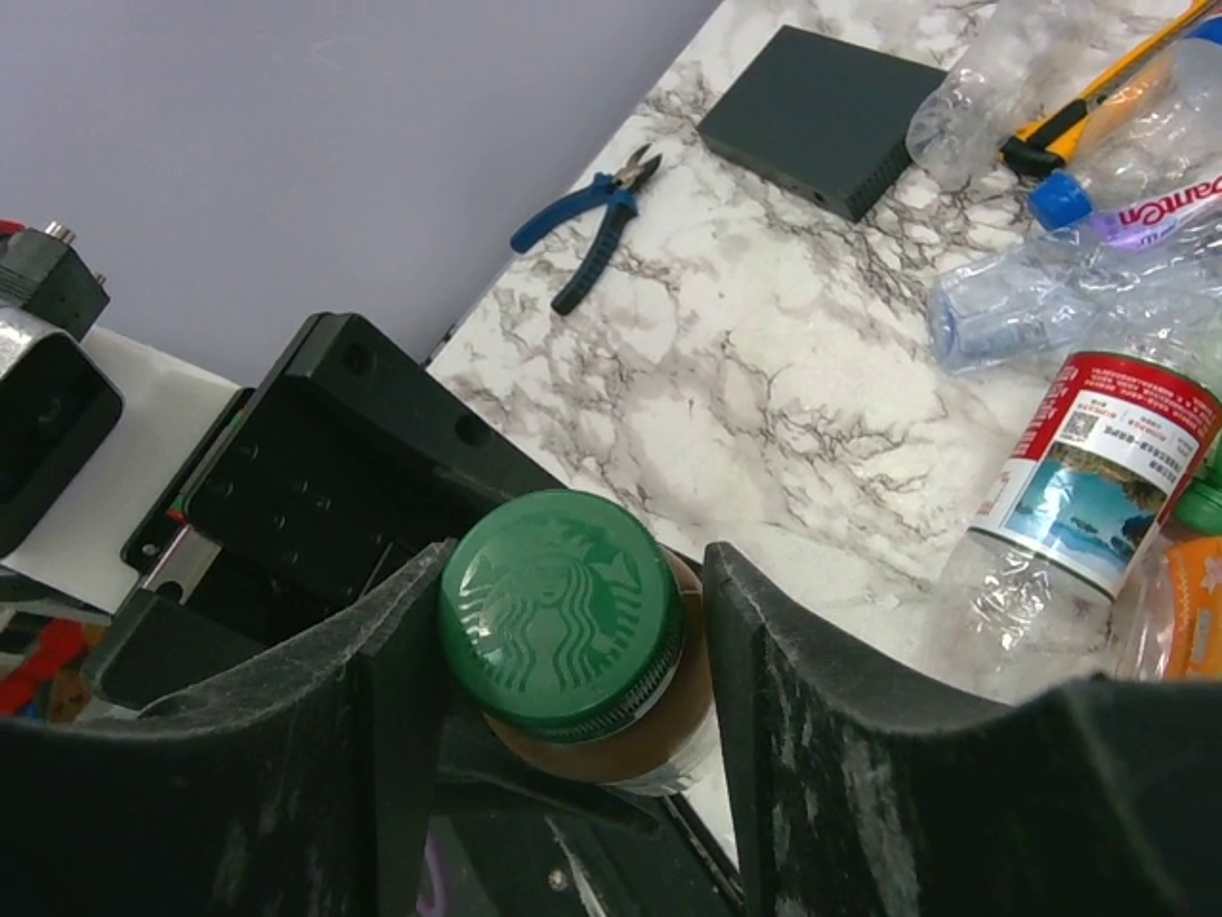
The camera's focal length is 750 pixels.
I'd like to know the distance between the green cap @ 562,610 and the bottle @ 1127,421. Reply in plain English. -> In the real scene, the green cap @ 562,610 and the bottle @ 1127,421 are separated by 28.1 cm, point to point.
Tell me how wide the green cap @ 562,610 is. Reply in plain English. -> The green cap @ 562,610 is approximately 4.1 cm in width.
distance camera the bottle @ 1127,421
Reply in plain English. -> Looking through the camera, the bottle @ 1127,421 is about 29.6 cm away.
